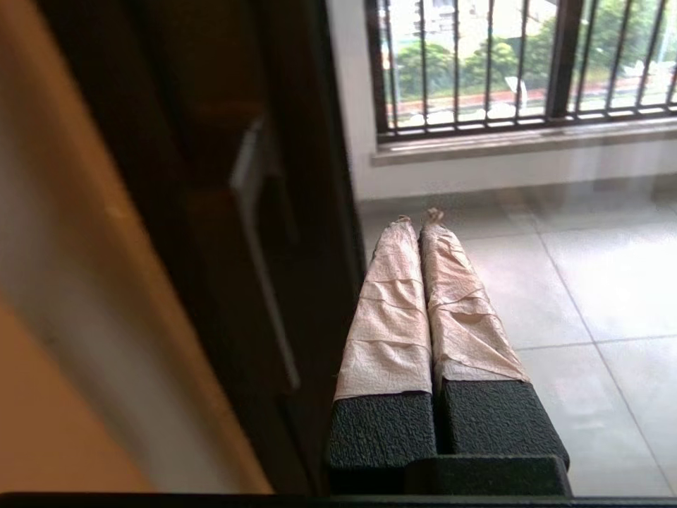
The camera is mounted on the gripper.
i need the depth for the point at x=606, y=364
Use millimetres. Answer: 1321 millimetres.
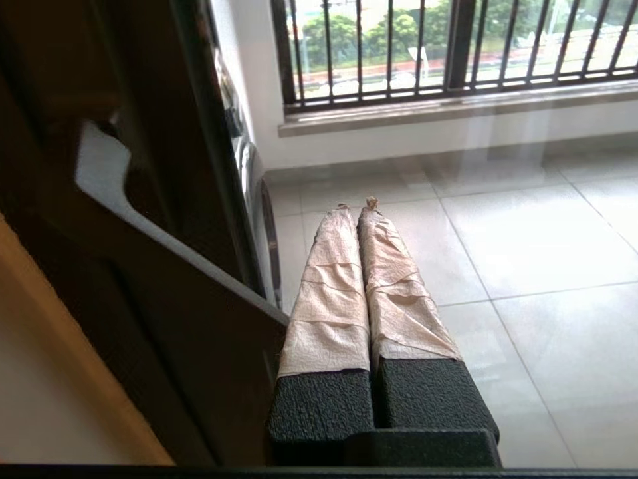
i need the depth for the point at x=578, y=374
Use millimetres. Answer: 1259 millimetres.
